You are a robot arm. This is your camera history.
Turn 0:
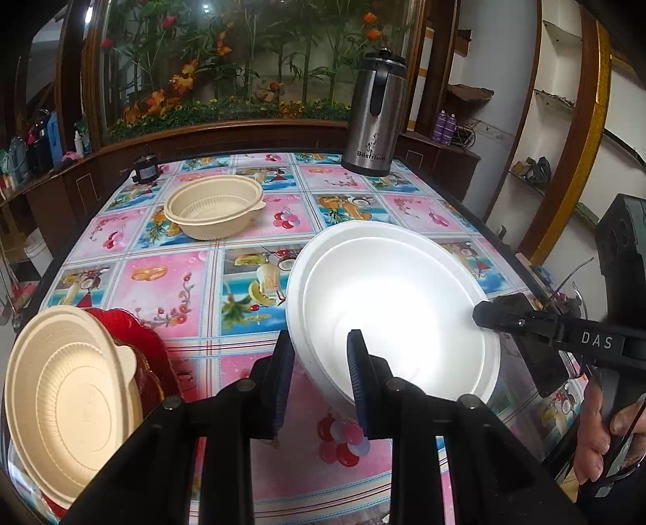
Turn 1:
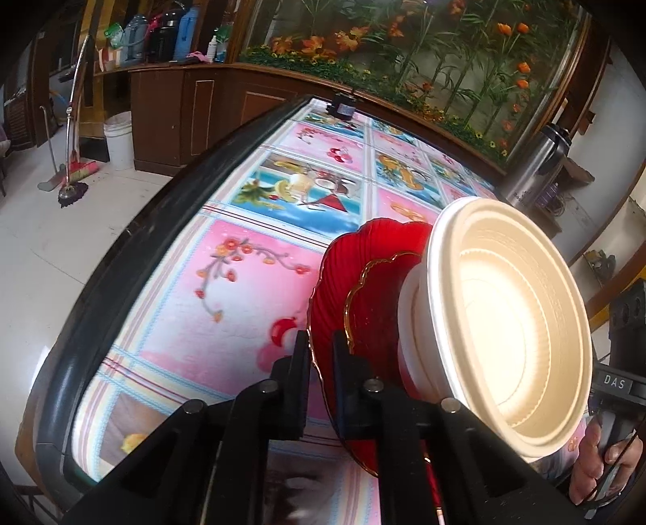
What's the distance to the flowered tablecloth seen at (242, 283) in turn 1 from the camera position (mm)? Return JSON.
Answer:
{"answer_mm": 163}
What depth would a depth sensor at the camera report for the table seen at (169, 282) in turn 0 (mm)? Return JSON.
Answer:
{"answer_mm": 251}
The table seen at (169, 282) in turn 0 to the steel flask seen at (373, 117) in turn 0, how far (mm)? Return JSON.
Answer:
{"answer_mm": 503}
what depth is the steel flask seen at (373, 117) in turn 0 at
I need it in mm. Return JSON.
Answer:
{"answer_mm": 462}
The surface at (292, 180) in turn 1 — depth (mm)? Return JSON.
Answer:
{"answer_mm": 260}
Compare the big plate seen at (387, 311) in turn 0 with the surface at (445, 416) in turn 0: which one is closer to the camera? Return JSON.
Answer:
{"answer": "surface at (445, 416) in turn 0"}
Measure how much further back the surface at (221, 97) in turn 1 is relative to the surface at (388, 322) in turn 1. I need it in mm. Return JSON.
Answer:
{"answer_mm": 927}
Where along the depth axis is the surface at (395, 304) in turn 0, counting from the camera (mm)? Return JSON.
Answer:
{"answer_mm": 187}
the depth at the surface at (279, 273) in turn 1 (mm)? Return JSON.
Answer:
{"answer_mm": 178}
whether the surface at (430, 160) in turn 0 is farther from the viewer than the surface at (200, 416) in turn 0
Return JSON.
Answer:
{"answer": true}
